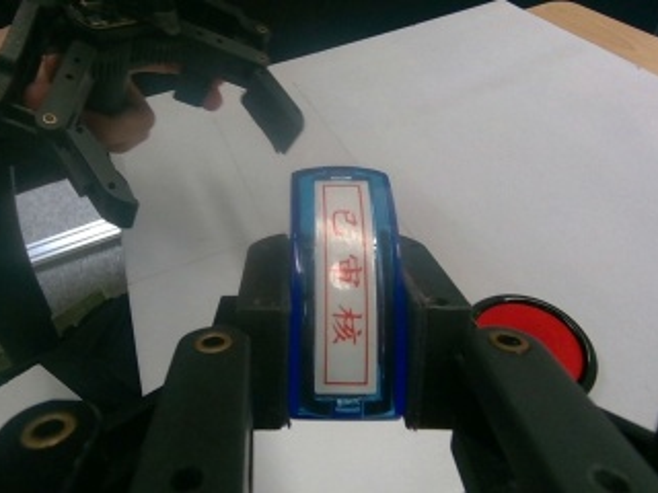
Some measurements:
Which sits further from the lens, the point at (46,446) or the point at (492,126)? point at (492,126)
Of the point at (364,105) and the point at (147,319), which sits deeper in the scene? point at (364,105)
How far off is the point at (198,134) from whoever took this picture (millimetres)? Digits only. 422
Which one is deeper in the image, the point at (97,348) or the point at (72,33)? point at (97,348)
